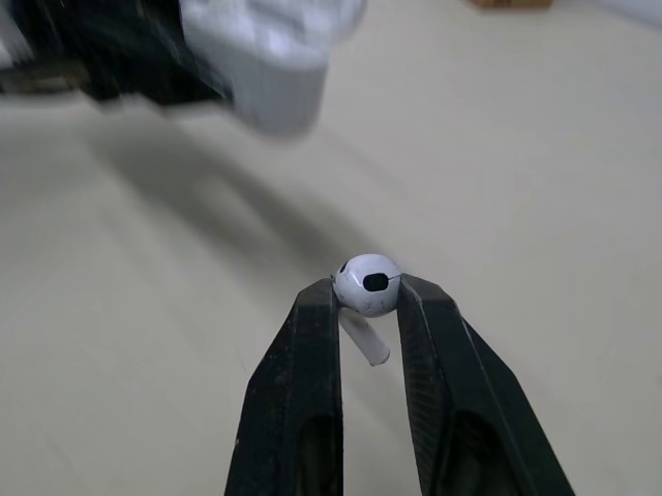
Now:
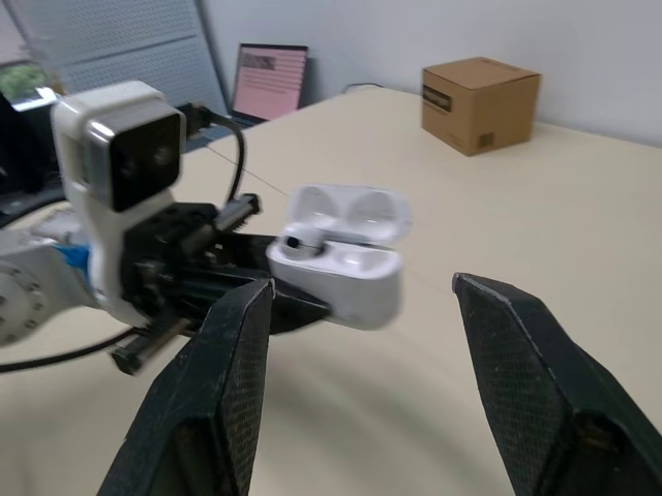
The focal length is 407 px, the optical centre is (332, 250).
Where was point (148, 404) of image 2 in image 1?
on the gripper
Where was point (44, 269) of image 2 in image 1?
out of view
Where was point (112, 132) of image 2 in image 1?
out of view
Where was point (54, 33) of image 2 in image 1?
out of view
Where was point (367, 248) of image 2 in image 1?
moved
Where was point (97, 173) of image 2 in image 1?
out of view
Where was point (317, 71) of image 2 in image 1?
out of view
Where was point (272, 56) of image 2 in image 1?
out of view
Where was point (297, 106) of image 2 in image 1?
out of view
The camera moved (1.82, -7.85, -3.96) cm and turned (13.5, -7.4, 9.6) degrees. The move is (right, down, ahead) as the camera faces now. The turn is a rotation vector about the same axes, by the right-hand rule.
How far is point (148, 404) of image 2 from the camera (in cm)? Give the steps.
Same point in image 1: it moves with the camera, so can't triangulate
Estimated depth ≈ 6.2 cm
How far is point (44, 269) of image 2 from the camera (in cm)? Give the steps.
Same point in image 1: out of view, so can't triangulate
Estimated depth ≈ 21.7 cm
